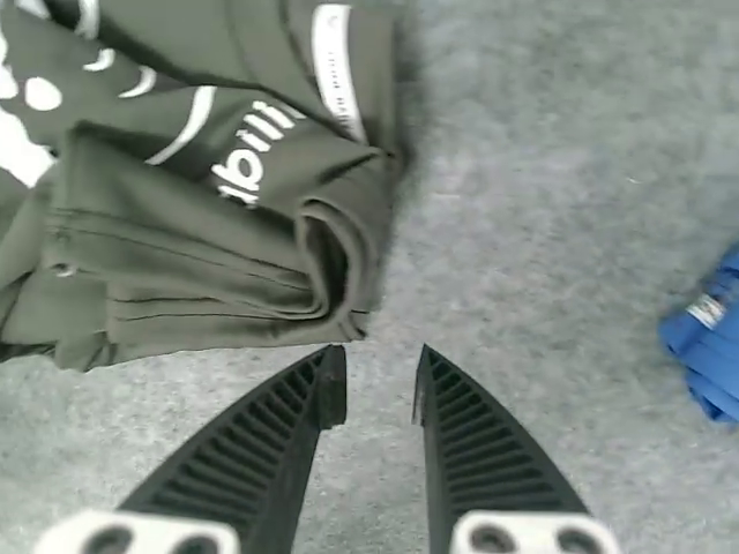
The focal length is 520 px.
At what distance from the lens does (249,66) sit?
0.655 ft

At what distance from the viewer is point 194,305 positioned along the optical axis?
213 millimetres

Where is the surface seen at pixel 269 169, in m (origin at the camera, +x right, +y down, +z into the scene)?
(-0.042, -0.041, 0.198)

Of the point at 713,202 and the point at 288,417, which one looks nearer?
the point at 288,417

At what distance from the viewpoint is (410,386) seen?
24.7 cm

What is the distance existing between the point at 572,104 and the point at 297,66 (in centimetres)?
10.7

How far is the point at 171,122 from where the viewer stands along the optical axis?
192mm

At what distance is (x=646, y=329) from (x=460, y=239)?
9.6 centimetres

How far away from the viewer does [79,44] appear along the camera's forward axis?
180 millimetres

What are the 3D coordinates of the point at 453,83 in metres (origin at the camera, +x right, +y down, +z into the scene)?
(0.028, -0.075, 0.203)

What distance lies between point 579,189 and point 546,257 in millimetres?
31

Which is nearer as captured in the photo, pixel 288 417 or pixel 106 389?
pixel 288 417

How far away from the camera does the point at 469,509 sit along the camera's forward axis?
0.08 m

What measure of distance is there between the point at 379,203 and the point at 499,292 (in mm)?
74

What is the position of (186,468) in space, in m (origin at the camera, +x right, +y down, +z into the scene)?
(-0.033, 0.032, 0.088)

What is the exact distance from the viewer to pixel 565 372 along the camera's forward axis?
0.796 feet

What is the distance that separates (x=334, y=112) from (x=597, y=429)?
0.19 m

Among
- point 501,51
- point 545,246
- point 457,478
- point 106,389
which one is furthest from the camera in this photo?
point 106,389

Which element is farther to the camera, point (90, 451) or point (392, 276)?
point (90, 451)

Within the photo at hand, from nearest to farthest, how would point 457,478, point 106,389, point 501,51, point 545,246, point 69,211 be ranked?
1. point 457,478
2. point 69,211
3. point 501,51
4. point 545,246
5. point 106,389

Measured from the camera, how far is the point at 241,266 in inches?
7.91

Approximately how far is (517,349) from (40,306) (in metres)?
0.21

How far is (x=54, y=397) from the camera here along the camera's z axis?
0.826ft
